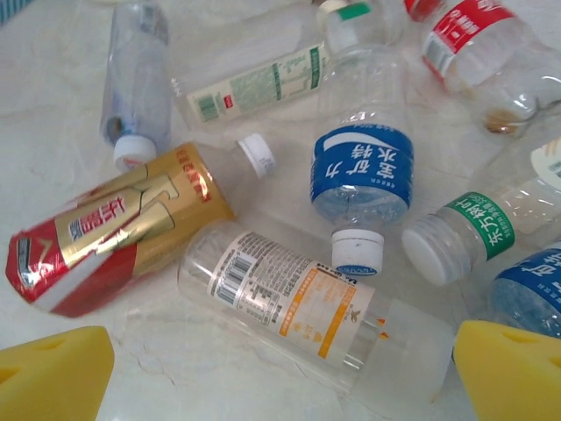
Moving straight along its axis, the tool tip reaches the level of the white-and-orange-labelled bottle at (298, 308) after 7 centimeters.
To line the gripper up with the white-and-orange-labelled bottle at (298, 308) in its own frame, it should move 1 centimeter to the right and 5 centimeters down.
